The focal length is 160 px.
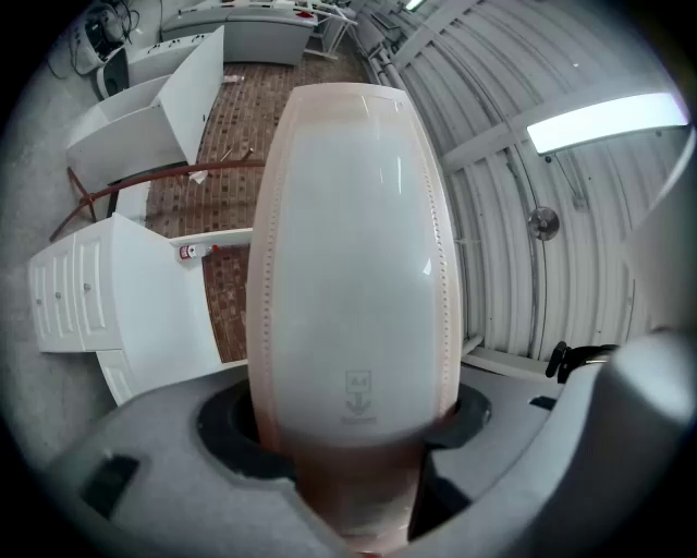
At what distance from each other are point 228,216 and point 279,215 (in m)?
1.19

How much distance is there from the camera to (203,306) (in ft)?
2.51

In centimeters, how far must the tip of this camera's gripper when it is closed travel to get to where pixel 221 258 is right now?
113.7

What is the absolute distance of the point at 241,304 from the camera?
0.93 m

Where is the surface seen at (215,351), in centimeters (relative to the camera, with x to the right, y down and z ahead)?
(-81.1, 44.5, 77.9)

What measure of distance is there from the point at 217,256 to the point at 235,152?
0.80 m

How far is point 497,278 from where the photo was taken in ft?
3.98

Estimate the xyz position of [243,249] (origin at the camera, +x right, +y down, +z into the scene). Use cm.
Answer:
(-68.4, -18.6, 94.5)

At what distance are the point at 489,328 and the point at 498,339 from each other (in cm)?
14.5

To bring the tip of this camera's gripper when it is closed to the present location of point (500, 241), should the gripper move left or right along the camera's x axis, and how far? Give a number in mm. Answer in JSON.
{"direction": "right", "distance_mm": 1339}

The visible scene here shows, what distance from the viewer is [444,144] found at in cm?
134.9

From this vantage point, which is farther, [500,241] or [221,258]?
[500,241]

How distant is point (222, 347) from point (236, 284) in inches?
16.60

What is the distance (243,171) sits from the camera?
3.066 ft

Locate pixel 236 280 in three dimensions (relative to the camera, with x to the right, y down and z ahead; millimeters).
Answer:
(-715, 18, 924)

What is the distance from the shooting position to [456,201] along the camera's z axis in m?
1.44

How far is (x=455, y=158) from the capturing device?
1161 mm

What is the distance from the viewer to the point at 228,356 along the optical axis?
2.861ft

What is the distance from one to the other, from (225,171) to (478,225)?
2.16 m

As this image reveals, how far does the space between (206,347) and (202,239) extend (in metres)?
0.63

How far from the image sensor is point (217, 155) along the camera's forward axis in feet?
2.74
